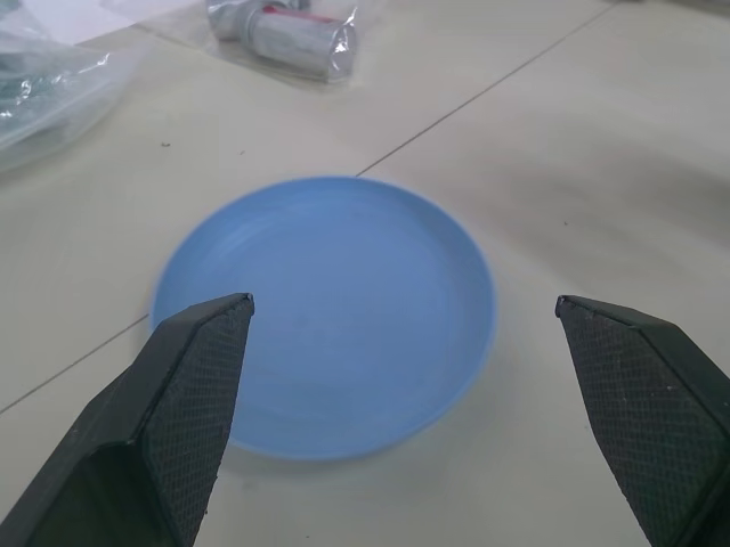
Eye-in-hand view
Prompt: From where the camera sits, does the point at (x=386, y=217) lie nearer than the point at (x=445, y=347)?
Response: No

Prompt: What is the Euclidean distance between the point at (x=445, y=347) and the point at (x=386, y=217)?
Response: 11.1 cm

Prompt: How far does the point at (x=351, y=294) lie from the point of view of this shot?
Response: 27.7 cm

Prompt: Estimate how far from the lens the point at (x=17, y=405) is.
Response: 23.8 cm

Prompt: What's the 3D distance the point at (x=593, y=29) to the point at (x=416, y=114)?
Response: 30.4 cm

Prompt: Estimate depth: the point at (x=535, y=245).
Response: 31.0 cm

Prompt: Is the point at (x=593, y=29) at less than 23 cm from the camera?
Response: No

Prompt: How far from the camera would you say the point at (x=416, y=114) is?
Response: 42.1 cm

